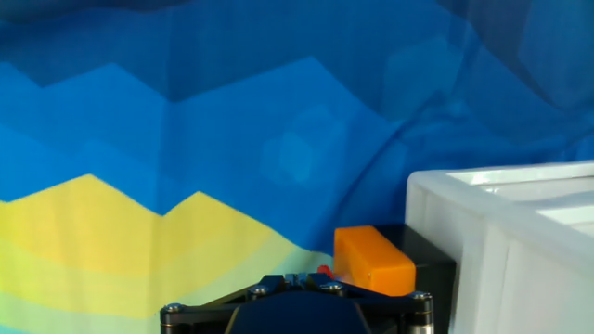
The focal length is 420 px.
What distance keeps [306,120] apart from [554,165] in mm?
247

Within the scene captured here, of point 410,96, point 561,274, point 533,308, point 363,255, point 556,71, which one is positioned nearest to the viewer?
point 561,274

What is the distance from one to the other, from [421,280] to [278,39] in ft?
0.67

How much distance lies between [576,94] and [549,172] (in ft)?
0.25

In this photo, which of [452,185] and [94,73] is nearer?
[94,73]

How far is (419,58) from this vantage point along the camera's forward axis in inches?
13.42

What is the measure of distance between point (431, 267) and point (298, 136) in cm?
13.8

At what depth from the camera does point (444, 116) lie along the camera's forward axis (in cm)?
36.0

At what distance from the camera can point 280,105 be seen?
1.049 feet

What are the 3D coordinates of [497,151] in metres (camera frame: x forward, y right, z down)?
(0.384, 0.180, -0.019)

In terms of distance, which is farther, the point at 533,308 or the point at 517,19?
the point at 517,19

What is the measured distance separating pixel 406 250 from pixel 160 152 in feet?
0.65

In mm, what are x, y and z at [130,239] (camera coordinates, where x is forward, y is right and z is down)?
(315, -127, 50)

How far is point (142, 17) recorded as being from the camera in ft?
0.92

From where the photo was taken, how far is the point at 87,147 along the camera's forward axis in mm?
291

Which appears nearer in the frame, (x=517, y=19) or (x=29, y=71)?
(x=29, y=71)

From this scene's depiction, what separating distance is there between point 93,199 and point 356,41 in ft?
0.75

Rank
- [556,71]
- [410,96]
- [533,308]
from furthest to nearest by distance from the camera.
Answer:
[556,71] → [410,96] → [533,308]

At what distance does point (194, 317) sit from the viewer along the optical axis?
0.417ft

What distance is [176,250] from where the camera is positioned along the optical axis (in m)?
0.33

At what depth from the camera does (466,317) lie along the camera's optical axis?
0.30m

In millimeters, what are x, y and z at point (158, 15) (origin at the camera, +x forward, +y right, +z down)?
(282, -95, -106)

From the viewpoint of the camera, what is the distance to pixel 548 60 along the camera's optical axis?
1.229ft
